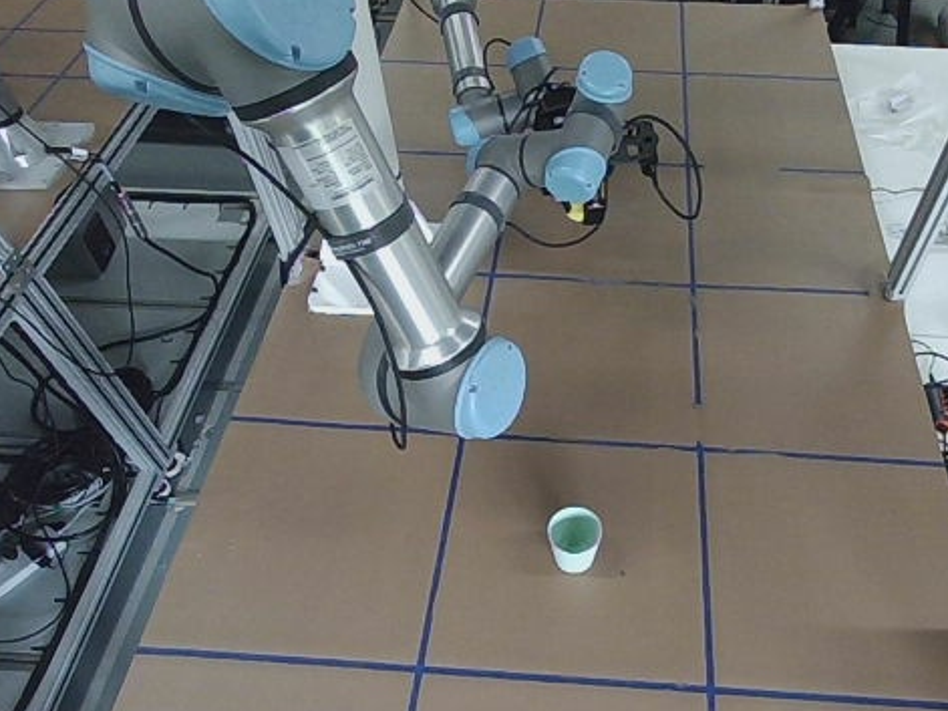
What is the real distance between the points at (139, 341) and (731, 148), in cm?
185.5
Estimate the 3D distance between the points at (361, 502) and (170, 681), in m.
0.36
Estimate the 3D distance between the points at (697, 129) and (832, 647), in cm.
129.0
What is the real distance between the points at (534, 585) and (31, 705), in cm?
137.1
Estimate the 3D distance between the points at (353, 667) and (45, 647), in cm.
122.2
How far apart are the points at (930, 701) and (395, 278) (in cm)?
86.9
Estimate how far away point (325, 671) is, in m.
1.02
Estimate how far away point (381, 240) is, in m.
0.71
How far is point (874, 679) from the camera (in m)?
1.01
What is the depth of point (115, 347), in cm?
232.9
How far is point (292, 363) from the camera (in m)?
1.35
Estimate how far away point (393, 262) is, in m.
0.75
